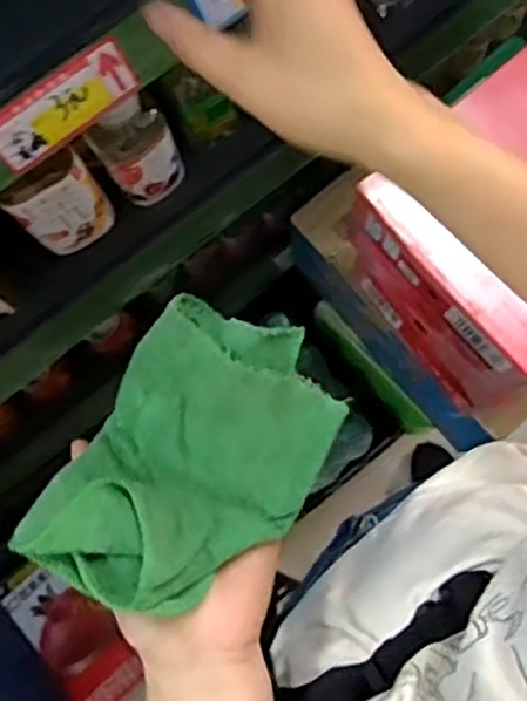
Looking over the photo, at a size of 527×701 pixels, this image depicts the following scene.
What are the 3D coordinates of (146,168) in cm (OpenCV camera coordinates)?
(-10.2, -16.0, 66.7)

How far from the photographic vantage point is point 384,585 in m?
0.444

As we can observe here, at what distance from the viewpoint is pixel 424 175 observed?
0.345 metres

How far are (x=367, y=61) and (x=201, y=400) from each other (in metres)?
0.191

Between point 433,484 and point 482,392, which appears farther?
point 482,392

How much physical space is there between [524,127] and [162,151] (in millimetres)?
314

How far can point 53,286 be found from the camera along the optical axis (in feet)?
2.486

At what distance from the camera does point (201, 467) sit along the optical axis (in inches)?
16.69

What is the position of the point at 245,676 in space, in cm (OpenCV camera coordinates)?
(-0.8, 15.9, 40.4)

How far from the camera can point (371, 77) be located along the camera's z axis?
0.330m

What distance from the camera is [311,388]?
16.99 inches

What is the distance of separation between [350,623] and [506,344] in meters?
0.262

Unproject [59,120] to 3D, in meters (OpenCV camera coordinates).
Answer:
(-0.116, -0.131, 0.432)

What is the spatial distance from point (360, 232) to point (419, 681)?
0.459 metres

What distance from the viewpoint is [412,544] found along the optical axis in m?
0.450

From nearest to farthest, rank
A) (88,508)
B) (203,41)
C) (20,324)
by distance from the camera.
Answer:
(203,41), (88,508), (20,324)

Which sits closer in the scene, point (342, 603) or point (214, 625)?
point (214, 625)

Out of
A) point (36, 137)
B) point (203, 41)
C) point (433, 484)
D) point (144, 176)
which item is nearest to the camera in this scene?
point (203, 41)

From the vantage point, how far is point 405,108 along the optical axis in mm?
336

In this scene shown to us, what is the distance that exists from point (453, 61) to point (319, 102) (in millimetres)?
840

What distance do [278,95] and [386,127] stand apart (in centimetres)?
5.0

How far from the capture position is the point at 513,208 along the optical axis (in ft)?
1.130
